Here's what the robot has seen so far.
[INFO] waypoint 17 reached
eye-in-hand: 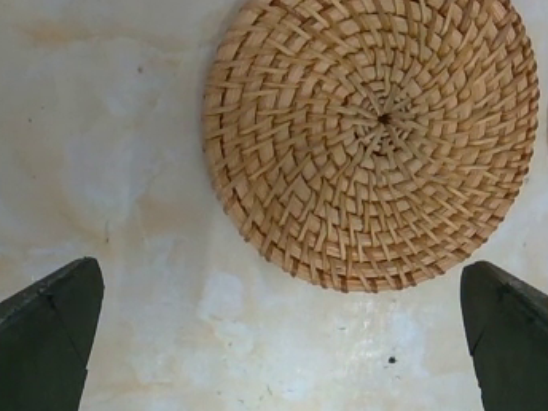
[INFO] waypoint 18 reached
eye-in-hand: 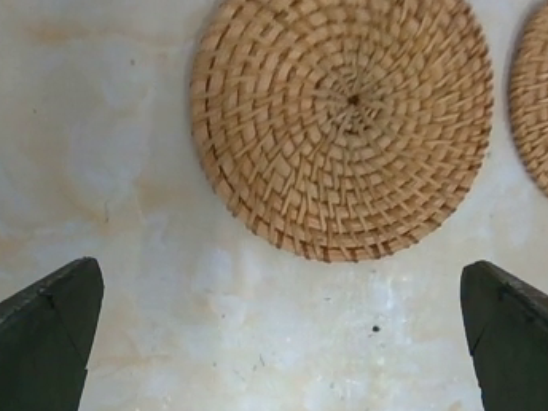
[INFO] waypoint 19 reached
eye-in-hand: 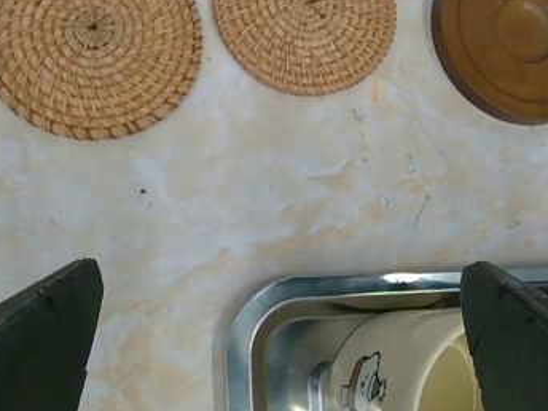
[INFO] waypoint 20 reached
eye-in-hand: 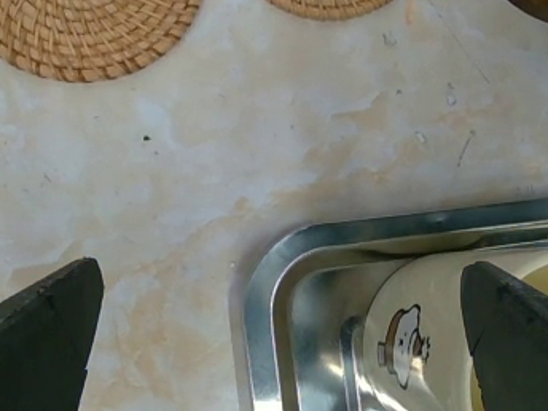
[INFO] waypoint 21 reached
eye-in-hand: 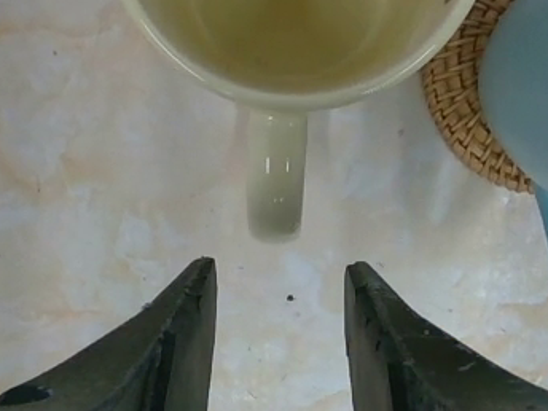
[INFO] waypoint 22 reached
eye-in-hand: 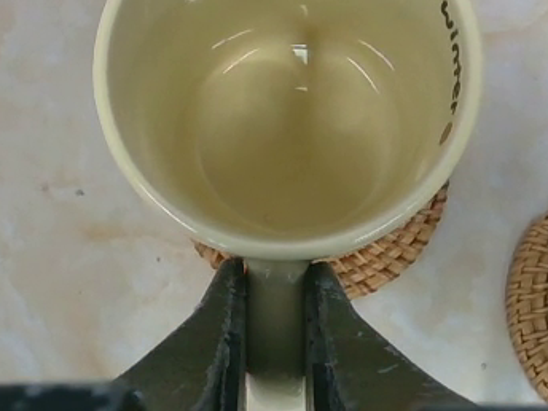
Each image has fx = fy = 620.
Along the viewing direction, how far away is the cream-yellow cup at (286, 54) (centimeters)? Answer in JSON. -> {"result_cm": 16.2}
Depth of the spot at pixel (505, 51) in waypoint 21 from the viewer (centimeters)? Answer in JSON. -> {"result_cm": 17.8}
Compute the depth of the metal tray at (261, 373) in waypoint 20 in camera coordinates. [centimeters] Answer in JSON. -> {"result_cm": 25.3}
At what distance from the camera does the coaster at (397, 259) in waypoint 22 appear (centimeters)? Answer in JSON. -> {"result_cm": 23.2}
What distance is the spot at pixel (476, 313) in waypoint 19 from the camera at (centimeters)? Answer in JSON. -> {"result_cm": 13.8}
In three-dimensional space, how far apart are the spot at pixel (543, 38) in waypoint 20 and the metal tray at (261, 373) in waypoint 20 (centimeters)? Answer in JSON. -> {"result_cm": 20.4}
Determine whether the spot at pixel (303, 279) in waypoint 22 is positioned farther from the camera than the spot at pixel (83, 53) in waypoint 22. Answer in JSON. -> {"result": false}
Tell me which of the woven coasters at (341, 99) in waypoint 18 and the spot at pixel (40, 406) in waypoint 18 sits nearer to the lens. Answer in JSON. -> {"result": "spot at pixel (40, 406) in waypoint 18"}
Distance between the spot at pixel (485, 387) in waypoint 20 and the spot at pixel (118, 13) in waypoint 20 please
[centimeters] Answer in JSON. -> {"result_cm": 20.6}
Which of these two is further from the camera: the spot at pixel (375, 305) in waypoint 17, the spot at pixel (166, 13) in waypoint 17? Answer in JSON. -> {"result": "spot at pixel (375, 305) in waypoint 17"}
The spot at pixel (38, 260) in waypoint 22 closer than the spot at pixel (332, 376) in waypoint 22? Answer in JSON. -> {"result": false}
